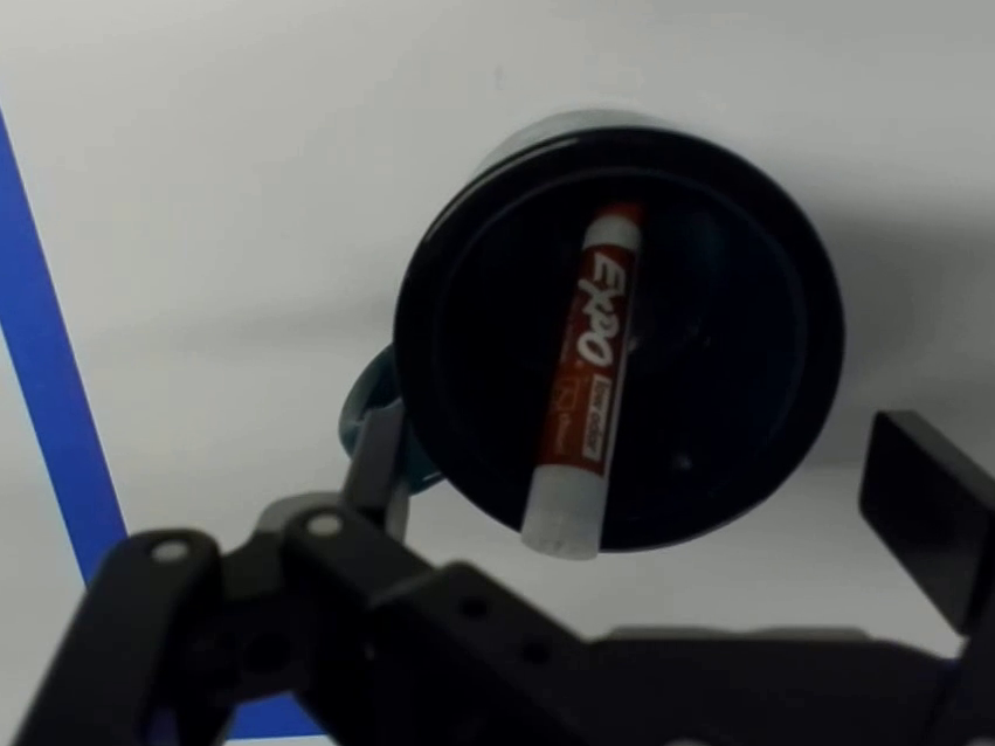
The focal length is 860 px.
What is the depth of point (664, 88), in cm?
26.0
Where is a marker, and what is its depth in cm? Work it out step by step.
Position in the image: (591, 377)
Edge pixels: (555, 375), (622, 385)
Apparent span = sqrt((622 - 555)^2 + (385 - 375)^2) = 68 px
Physical span ≈ 1.6 cm
Distance = focal length * physical span / apparent span = 860 * 1.6 / 68 = 20.2 cm
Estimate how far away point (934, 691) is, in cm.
8.6
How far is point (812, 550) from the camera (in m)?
0.318
